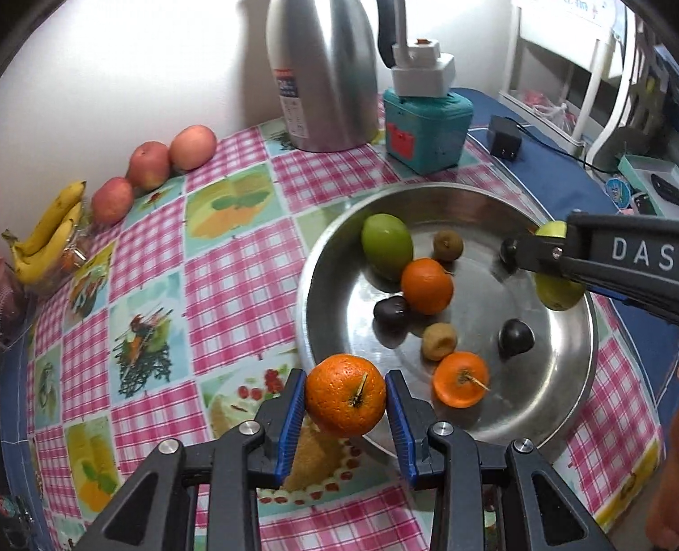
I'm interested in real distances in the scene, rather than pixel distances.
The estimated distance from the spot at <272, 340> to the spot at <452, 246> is 0.159m.
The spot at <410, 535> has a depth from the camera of 0.113m.
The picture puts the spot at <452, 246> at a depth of 0.205m.
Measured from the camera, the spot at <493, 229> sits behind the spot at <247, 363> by 0.030m.
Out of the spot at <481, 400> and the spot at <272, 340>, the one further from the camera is the spot at <272, 340>.
